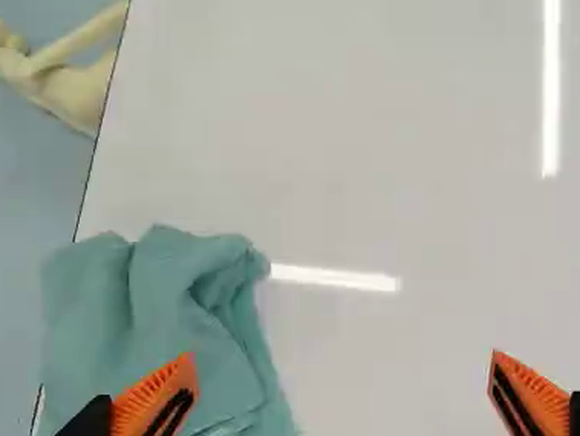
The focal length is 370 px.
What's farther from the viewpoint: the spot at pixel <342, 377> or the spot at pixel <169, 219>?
spot at pixel <169, 219>
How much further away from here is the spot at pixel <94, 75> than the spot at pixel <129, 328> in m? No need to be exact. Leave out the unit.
0.83
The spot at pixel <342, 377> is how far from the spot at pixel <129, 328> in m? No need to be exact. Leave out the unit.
0.17
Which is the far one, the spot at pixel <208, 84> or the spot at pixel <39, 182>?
spot at pixel <39, 182>
